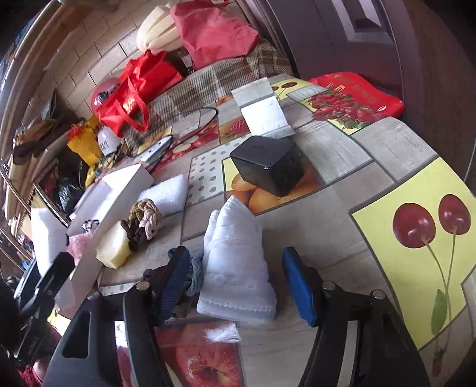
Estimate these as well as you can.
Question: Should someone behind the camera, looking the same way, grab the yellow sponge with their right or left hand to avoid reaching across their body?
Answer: left

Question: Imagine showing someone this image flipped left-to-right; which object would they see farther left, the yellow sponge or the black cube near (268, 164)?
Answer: the black cube

